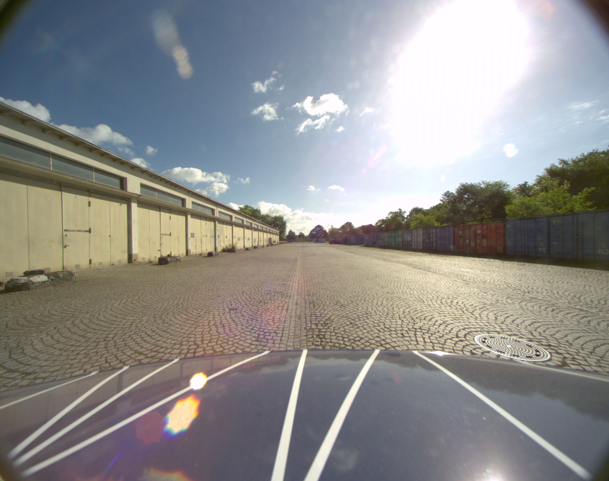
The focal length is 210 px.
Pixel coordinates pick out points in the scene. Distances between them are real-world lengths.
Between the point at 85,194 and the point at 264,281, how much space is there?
30.4 feet

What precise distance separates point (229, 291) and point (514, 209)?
25.5 m

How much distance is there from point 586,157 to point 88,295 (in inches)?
1961

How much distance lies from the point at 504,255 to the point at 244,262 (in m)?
18.2

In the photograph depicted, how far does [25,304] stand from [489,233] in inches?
929

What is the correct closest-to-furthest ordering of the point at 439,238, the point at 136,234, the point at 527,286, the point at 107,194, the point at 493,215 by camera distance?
the point at 527,286 < the point at 107,194 < the point at 136,234 < the point at 439,238 < the point at 493,215

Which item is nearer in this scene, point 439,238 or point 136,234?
point 136,234

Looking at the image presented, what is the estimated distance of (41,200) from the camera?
316 inches

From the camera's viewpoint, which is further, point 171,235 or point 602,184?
point 602,184

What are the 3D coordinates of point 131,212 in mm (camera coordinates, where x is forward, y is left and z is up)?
(12101, 9874, 1696)

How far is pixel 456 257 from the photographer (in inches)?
635

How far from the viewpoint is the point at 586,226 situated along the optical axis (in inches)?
425

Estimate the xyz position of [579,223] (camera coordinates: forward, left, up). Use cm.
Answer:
(1101, -1412, 99)

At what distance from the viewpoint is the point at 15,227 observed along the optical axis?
7.32 metres

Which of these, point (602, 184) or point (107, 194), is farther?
point (602, 184)

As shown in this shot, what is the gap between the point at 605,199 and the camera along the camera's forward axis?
82.9ft

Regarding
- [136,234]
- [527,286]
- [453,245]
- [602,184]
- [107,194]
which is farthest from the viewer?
[602,184]

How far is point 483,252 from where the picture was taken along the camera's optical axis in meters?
16.8

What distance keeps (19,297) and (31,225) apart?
3.85 m

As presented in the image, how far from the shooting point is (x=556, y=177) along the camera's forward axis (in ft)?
94.0

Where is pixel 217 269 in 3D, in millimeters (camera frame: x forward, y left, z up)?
(11127, 4567, -1397)

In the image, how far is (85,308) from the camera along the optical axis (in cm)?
493

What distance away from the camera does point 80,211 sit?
946 cm
